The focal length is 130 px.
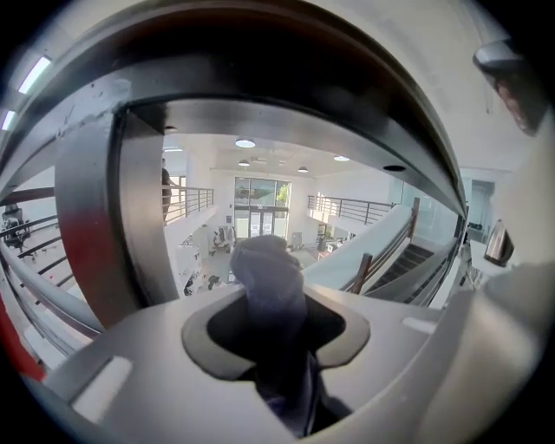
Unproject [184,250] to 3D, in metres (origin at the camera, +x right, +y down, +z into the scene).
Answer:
(-2.477, 0.729, 3.096)

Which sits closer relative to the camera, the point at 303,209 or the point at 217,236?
the point at 217,236

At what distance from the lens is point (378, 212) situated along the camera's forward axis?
301.5 cm

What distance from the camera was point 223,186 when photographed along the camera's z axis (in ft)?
17.556

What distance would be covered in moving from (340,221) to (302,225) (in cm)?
265.3

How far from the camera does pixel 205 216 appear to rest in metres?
3.730

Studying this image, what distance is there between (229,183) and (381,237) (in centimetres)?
559.3

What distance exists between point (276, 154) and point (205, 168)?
114.20 inches

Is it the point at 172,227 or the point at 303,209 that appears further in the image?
the point at 303,209

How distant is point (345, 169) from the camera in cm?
410.0

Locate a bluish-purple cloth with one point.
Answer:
(270, 286)

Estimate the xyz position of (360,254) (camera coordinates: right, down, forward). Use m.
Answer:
(1.305, 0.481, 1.785)

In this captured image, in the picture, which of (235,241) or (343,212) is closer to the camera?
(343,212)

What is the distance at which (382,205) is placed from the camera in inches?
113.37

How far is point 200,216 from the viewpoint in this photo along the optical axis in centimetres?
319.5

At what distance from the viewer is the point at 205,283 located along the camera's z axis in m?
3.544

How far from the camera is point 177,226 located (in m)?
2.005

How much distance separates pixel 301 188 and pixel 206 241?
5.093 m
